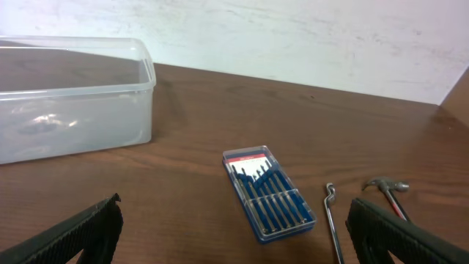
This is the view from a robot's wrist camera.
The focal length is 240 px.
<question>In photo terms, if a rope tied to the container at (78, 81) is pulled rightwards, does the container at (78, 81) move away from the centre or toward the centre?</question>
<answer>toward the centre</answer>
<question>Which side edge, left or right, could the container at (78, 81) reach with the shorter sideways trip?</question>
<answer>left</answer>
